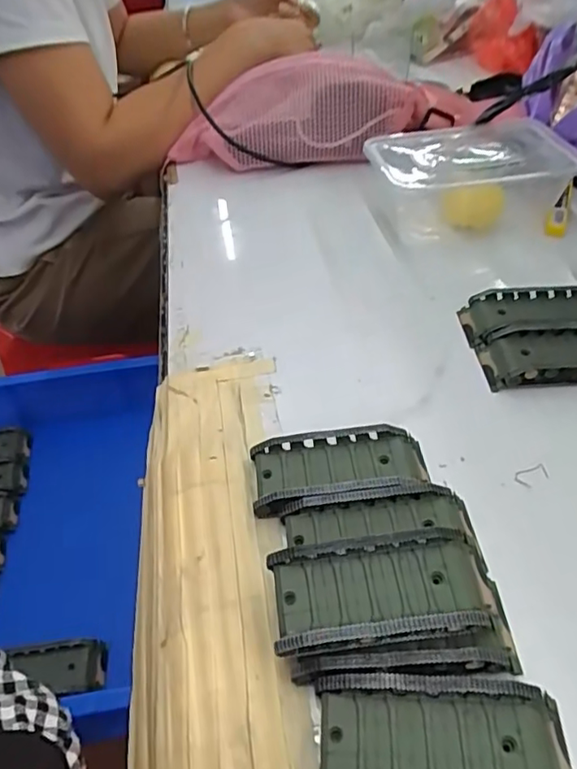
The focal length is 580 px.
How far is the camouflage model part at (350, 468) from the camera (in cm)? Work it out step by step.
Edge pixels: (256, 481), (418, 443)
Real span ~ 9.3 cm
Span in pixels = sqrt((418 - 256)**2 + (481 - 443)**2) = 166 px
Depth = focal length * real span / span in pixels = 580 * 9.3 / 166 = 32.5 cm
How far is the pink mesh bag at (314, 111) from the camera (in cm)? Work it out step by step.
Edge pixels: (191, 123), (431, 103)
Real span ~ 26.2 cm
Span in pixels = sqrt((431 - 191)**2 + (123 - 103)**2) = 241 px
Depth = focal length * real span / span in pixels = 580 * 26.2 / 241 = 63.1 cm
